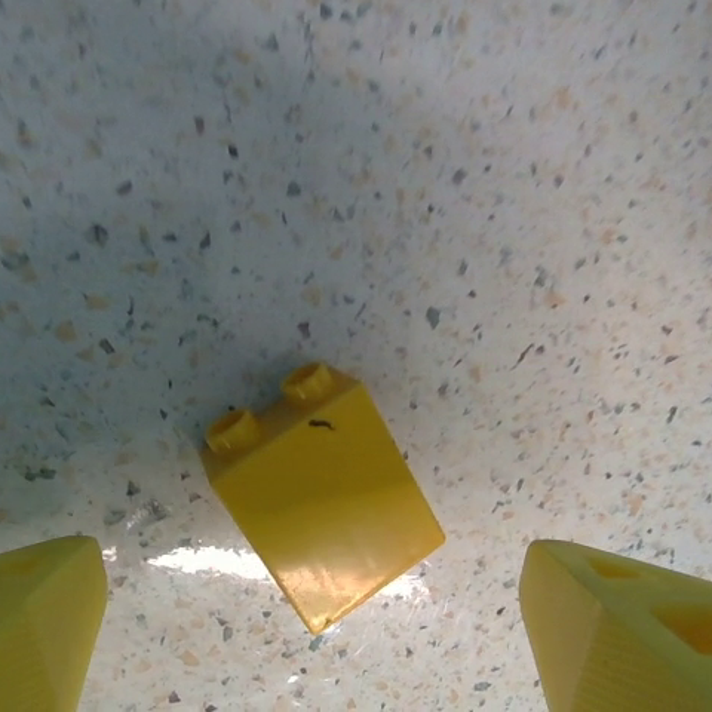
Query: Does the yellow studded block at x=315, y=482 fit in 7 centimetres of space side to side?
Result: yes
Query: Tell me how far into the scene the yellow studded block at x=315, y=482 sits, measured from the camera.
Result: 0.102 metres.
